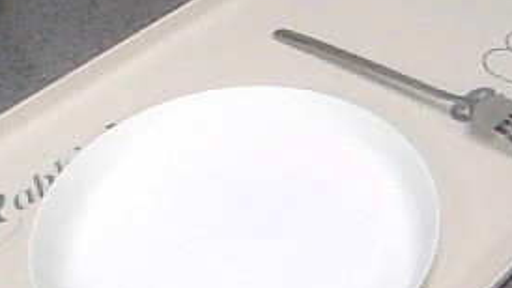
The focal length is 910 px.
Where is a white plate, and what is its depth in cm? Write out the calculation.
Location: (241, 234)
Edge pixels: (32, 242), (436, 242)
Size in pixels = 436 - 32 = 404 px
True size ≈ 18.4 cm
Depth = focal length * true size / size in pixels = 910 * 18.4 / 404 = 41.4 cm
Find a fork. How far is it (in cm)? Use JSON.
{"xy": [483, 107], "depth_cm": 47.0}
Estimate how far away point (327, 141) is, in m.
0.461
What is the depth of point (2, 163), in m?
0.483
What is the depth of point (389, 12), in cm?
54.9
